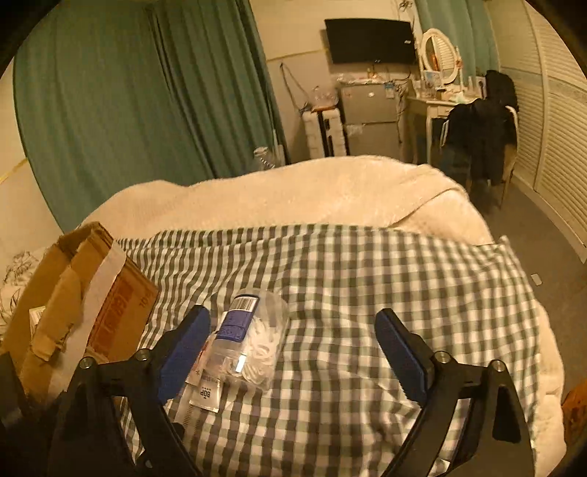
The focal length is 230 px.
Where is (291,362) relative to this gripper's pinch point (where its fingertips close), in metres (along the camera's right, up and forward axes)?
(-0.003, -0.072, 0.062)

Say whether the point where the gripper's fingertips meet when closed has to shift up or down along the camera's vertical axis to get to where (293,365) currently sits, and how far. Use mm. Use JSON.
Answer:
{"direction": "down", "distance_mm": 74}

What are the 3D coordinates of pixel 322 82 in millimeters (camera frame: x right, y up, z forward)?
(239, 1355, 1505)

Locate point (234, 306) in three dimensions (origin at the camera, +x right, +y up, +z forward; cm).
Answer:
(-5.4, -5.6, 19.9)

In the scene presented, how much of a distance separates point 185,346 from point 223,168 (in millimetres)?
2376

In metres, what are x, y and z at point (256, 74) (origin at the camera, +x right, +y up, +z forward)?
(-0.323, 1.491, 1.530)

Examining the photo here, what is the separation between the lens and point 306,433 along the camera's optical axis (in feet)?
0.448

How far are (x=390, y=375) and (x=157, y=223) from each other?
0.528 metres

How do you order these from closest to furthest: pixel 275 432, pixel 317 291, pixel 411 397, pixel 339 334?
1. pixel 411 397
2. pixel 275 432
3. pixel 339 334
4. pixel 317 291

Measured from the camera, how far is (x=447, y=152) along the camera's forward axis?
117.8 cm

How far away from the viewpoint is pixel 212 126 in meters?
1.900

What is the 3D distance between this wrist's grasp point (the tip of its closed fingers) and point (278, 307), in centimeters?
8.2

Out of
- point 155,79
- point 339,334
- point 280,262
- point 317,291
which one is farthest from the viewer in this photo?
point 155,79

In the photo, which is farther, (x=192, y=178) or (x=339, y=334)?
(x=192, y=178)

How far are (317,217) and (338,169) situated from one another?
6.22 inches

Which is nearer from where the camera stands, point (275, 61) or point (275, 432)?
point (275, 432)

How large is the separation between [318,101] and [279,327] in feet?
5.432

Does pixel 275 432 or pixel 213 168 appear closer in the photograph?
pixel 275 432

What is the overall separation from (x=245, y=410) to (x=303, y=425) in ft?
0.189

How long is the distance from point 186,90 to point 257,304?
7.588ft

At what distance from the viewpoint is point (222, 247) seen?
32.3 cm

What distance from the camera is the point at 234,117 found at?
5.993ft

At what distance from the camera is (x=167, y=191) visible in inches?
21.47

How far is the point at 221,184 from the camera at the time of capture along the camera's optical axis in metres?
0.520

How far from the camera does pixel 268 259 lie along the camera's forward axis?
279mm

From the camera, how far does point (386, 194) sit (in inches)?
13.42

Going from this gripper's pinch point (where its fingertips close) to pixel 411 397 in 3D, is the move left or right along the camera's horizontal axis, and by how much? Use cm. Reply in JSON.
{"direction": "right", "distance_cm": 4.2}
